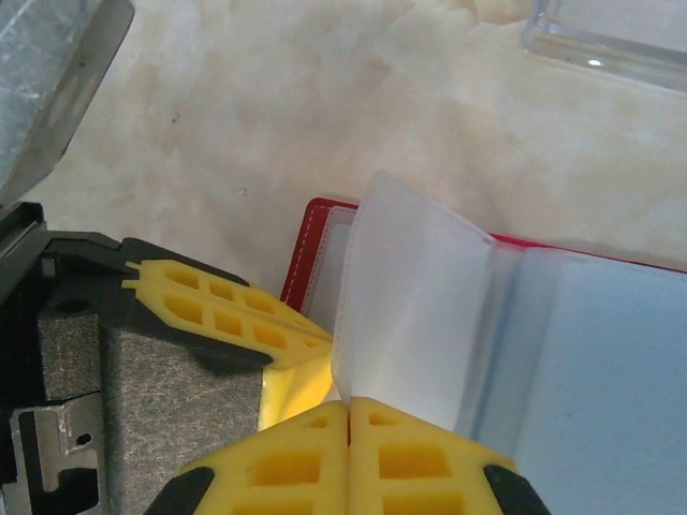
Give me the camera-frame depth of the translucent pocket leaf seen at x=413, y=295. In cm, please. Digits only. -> 13.3
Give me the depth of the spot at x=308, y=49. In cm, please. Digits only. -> 17.4
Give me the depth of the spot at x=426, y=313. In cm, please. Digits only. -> 13.2
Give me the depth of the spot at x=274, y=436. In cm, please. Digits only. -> 7.3
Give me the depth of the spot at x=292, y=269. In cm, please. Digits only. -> 16.0
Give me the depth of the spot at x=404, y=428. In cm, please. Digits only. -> 7.6
